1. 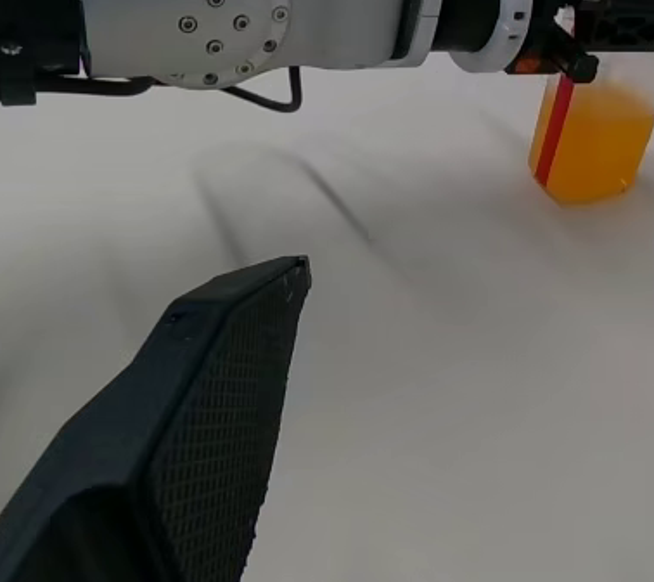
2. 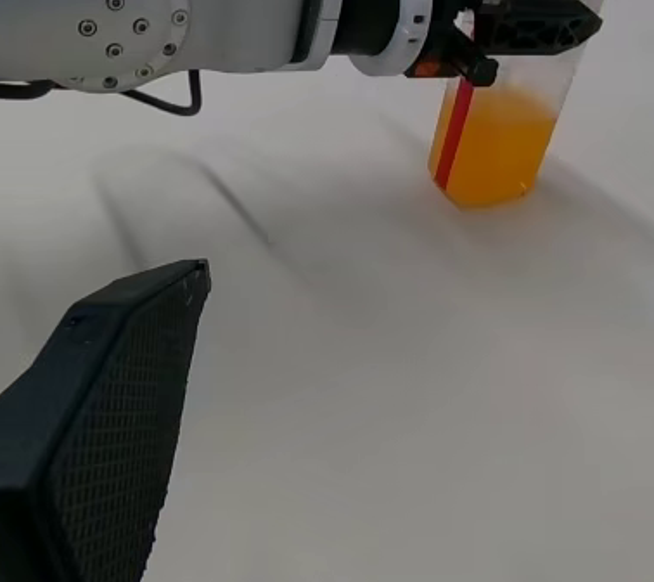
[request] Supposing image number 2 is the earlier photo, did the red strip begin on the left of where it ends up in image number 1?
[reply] Yes
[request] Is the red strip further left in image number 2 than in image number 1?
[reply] Yes
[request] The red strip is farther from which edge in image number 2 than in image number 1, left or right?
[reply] Right
